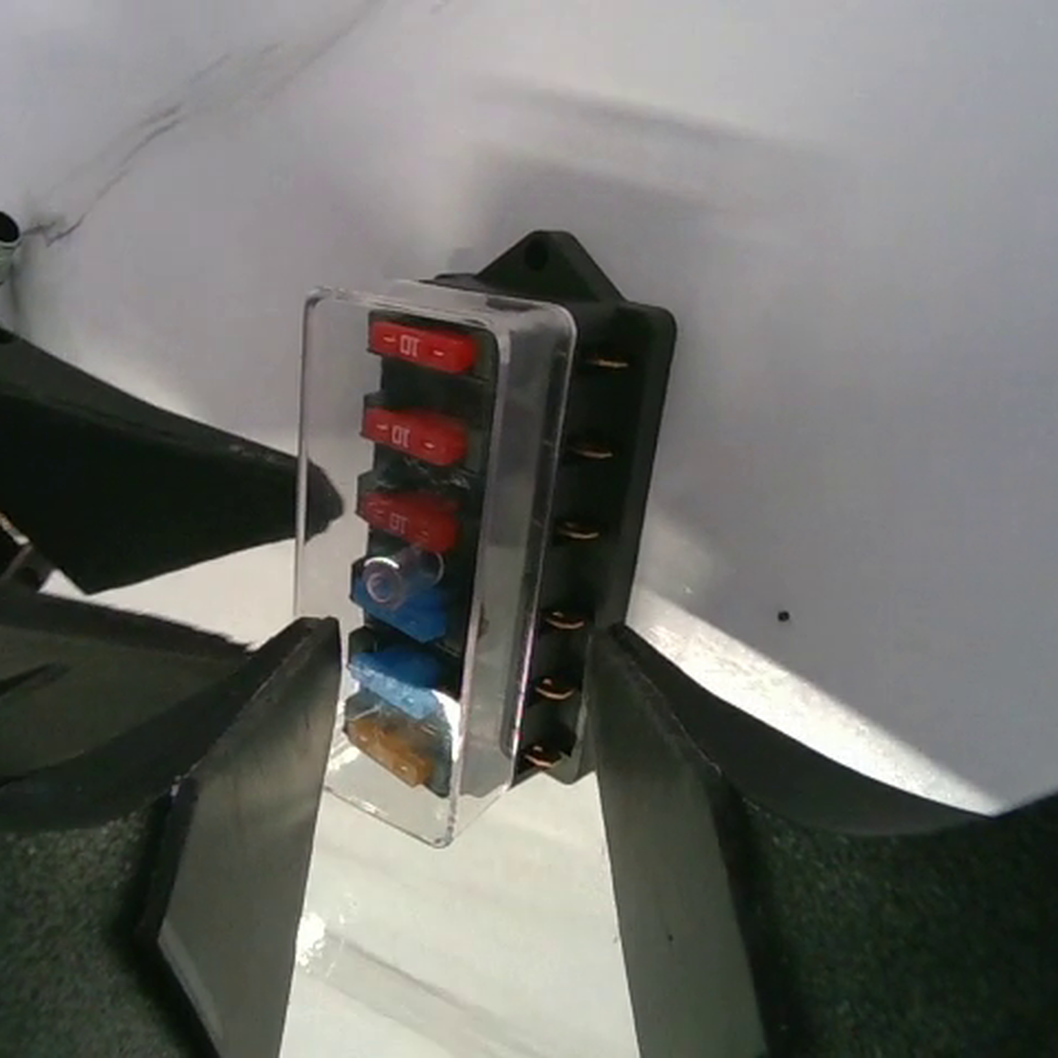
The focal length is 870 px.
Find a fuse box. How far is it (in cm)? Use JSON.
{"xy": [483, 408], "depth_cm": 13.4}
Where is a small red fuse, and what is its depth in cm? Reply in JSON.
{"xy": [419, 519], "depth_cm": 14.1}
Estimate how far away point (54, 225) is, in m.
0.288
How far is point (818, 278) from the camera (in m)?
0.131
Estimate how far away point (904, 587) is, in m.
0.132
